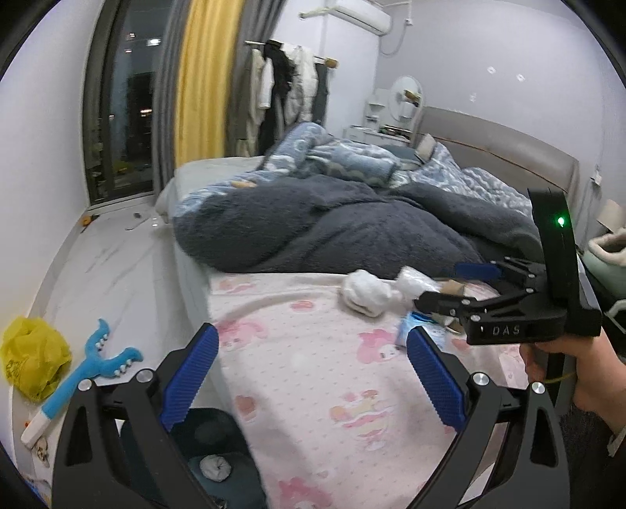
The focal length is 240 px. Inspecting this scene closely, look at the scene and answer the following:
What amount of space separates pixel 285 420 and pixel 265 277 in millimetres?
194

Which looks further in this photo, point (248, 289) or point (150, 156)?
point (150, 156)

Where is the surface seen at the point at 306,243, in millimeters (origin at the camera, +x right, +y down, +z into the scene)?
(-7, -23, 338)

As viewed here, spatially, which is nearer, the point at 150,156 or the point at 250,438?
the point at 250,438

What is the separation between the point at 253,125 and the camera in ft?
5.142

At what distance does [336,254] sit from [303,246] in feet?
0.163

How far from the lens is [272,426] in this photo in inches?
7.19

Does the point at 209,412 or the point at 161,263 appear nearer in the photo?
the point at 209,412

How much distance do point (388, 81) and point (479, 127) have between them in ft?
3.981

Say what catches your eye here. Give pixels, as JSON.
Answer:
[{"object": "bin", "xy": [219, 462]}]

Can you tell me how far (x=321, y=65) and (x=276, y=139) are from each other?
0.851m

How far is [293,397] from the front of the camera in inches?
7.76

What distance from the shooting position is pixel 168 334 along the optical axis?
2.340 ft

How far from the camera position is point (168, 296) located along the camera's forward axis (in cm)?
86.1

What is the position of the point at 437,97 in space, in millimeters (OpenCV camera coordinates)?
(1199, -1547, 1680)

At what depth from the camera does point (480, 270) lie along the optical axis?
218 mm

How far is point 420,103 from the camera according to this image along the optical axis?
6.022 ft

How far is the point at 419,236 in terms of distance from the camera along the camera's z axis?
37.7cm
